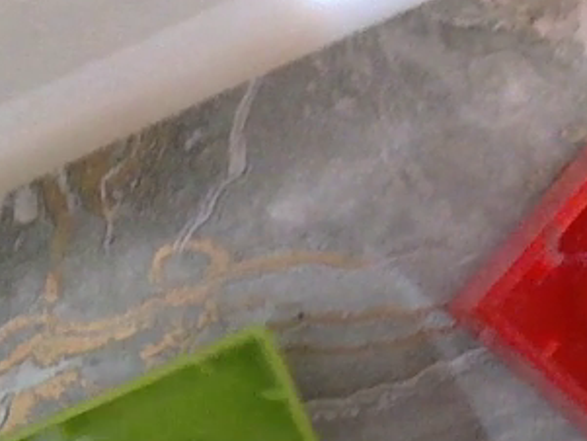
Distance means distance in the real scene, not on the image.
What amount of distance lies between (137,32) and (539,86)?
0.06m

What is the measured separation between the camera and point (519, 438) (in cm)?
9.3

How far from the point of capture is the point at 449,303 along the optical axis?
0.313 feet

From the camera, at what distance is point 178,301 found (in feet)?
0.32

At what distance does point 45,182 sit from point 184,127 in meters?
0.02

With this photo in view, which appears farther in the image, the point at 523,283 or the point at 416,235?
the point at 416,235

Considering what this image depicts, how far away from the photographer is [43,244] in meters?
0.10

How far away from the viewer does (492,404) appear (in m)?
0.09

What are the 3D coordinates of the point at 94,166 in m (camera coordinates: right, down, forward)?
(-0.025, -0.007, 0.099)

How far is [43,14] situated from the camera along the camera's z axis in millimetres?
63

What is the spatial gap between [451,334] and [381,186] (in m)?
0.02

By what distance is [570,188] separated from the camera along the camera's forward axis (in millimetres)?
79

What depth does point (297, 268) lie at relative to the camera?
97 millimetres

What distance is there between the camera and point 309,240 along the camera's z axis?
0.318ft

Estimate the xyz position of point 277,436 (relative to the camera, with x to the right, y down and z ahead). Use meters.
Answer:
(-0.002, 0.024, 0.082)

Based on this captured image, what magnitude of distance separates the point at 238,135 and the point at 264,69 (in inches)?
1.05

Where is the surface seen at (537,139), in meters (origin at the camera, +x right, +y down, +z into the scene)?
(0.031, -0.010, 0.098)

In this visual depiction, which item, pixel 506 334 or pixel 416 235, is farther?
pixel 416 235

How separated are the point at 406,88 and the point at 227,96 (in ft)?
0.07
